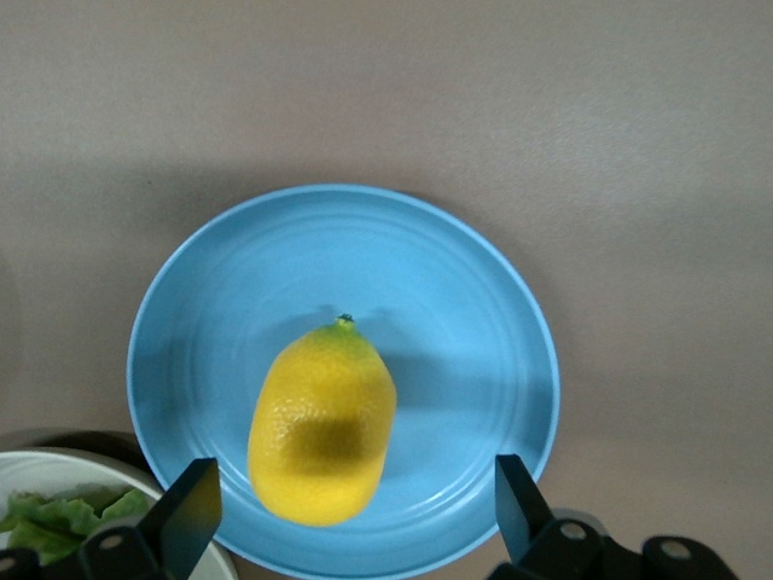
To get to the blue plate at (298, 256), what vertical direction in the photo does the lemon need to move in?
Up
Left or right in the image: which way should the blue plate at (298, 256) be moved to line up with the gripper?
Right
In this view, is the lemon located to the left of the fingertips?
Yes
